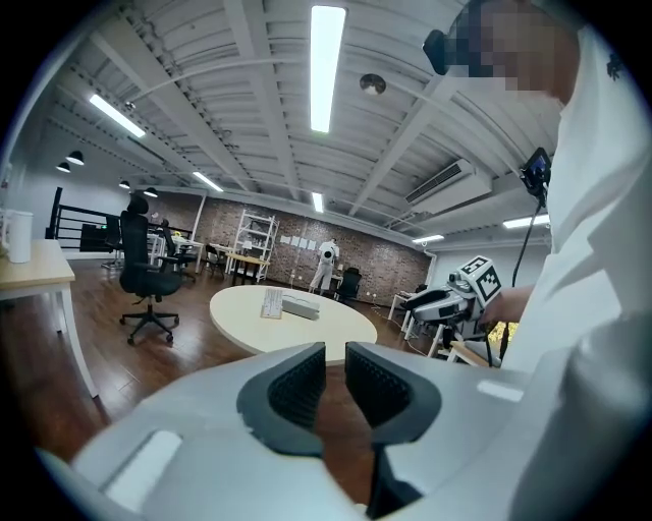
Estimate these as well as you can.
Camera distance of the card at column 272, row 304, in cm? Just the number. 69.9
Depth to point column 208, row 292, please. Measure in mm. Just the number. 2349
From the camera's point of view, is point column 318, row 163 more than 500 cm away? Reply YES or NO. NO
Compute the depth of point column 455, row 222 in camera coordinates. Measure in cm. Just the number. 291.3
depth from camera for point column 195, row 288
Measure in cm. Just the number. 228.1
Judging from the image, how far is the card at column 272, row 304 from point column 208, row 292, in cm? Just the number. 254.4
